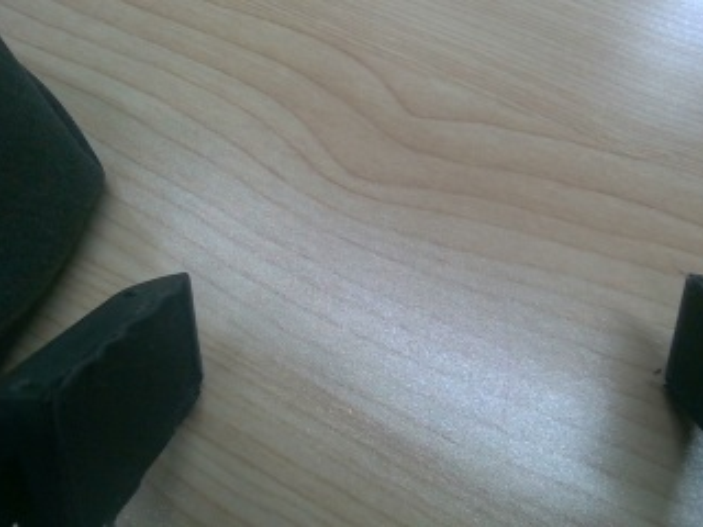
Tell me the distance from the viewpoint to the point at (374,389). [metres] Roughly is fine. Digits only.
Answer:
0.10
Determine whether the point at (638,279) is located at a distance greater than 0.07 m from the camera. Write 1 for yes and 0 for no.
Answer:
1
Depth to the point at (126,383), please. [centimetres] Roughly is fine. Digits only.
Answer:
7
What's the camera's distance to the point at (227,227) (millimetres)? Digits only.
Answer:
117
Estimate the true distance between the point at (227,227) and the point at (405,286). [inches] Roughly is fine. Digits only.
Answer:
2
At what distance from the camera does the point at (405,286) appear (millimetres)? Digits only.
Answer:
106
